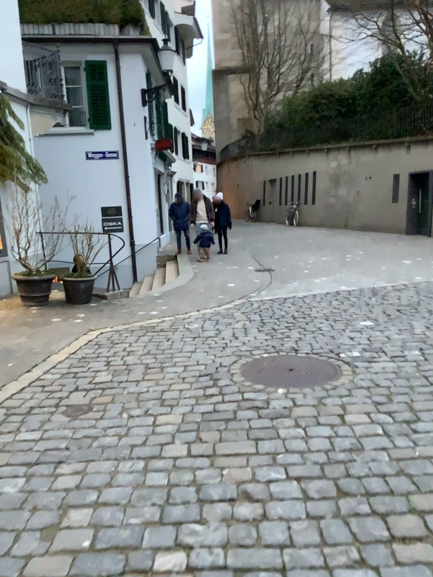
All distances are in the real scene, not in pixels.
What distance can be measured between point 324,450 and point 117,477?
104cm

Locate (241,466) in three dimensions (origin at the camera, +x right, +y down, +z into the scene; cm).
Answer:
(13, 90, 232)

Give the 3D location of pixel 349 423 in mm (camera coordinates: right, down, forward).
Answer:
(758, 801, 2693)

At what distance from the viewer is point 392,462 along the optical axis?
7.48ft

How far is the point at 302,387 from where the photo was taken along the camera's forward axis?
10.7ft

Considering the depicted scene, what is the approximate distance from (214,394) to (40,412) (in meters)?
1.14

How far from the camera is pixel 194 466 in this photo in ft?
7.69

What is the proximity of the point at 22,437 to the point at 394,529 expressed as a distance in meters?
2.02

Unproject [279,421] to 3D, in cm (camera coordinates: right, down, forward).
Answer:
(37, 81, 278)

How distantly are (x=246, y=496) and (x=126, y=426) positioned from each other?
0.99 m

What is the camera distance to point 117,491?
7.11ft

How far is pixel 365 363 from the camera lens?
369 cm

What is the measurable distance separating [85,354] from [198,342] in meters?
1.04

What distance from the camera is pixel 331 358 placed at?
152 inches

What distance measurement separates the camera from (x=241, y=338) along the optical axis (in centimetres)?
460

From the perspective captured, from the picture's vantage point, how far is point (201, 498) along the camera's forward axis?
2.09 metres

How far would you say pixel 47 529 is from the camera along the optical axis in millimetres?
1937
